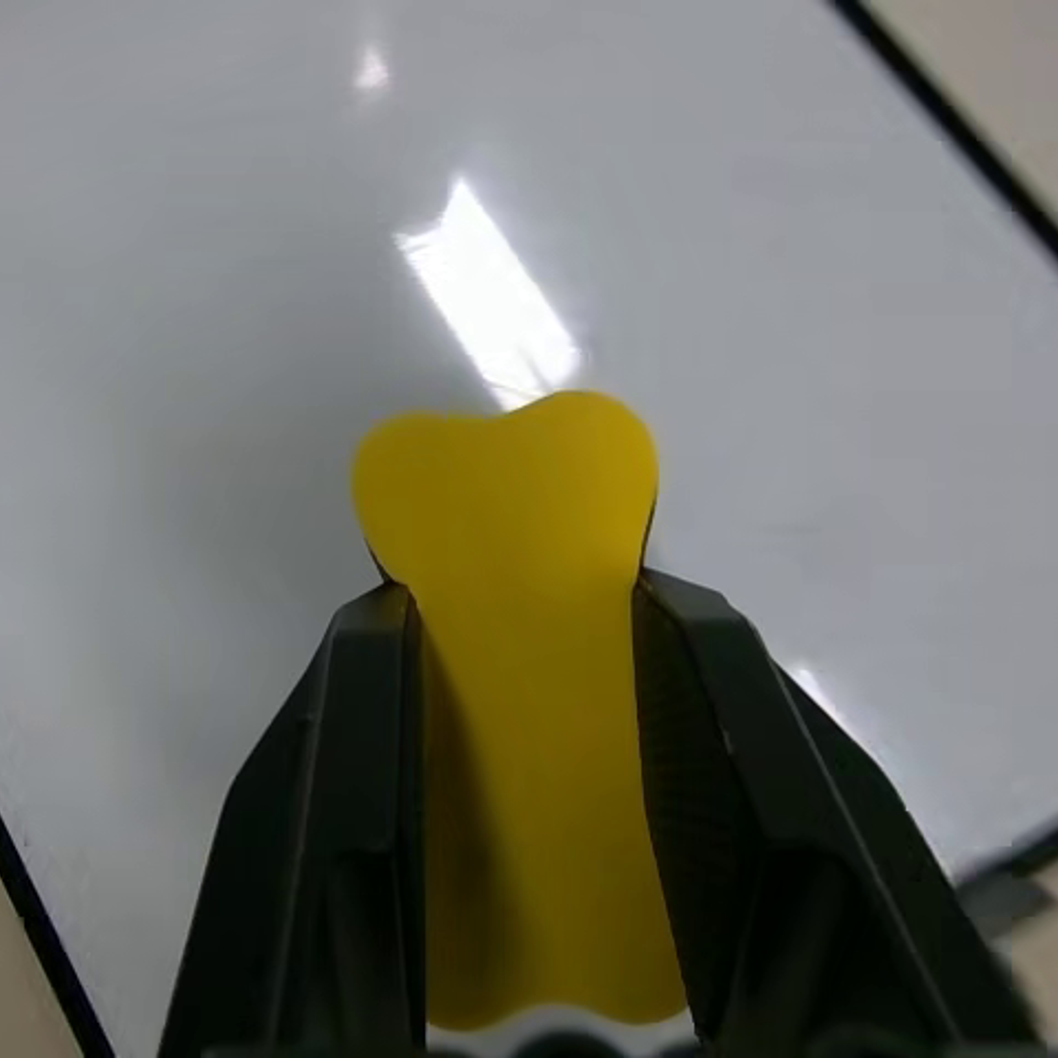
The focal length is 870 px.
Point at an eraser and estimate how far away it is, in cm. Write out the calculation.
Position in the image: (501, 519)
Edge pixels: (501, 416), (531, 1008)
Span in pixels = √((531 - 501)² + (1008 - 416)²) = 593 px
Actual span ≈ 6.3 cm
Distance from the camera = focal length · actual span / span in pixels = 870 · 6.3 / 593 = 9.2 cm
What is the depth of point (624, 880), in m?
0.090
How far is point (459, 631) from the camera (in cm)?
9.4
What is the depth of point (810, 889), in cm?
6.1
